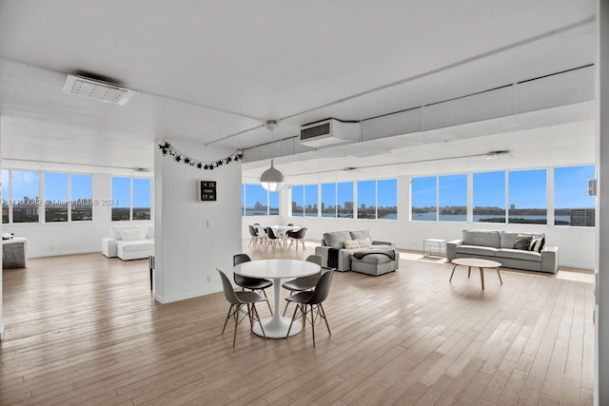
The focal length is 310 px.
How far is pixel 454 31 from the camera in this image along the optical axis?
180 cm

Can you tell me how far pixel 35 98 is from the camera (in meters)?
2.88

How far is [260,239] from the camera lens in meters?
11.9

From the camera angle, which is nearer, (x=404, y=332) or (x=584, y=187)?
(x=404, y=332)

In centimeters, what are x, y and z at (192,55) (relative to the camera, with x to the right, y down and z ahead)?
(-75, -99, 209)

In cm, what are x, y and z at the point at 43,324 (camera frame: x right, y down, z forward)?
(-322, 150, 384)

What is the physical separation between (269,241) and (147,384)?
8.93m

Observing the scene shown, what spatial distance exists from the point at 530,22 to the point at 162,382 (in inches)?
140

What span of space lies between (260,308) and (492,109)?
3672 mm

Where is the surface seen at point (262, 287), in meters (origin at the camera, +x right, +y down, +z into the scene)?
(-0.53, 1.06, 3.92)

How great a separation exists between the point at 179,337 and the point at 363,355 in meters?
2.00

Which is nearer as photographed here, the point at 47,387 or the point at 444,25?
the point at 444,25

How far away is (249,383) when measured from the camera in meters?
2.55

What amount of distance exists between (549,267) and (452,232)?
292 centimetres

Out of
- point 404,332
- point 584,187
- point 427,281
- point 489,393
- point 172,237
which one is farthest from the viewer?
point 584,187

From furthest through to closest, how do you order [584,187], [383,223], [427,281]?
[383,223]
[584,187]
[427,281]

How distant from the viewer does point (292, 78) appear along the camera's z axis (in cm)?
246

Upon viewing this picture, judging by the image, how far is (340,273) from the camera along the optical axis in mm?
6680

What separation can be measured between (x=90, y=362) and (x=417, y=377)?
2.97 metres

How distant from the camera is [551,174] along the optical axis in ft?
25.1

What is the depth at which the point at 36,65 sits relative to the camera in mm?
2189

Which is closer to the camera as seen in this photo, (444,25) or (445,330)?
(444,25)

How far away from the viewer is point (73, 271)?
6.82m
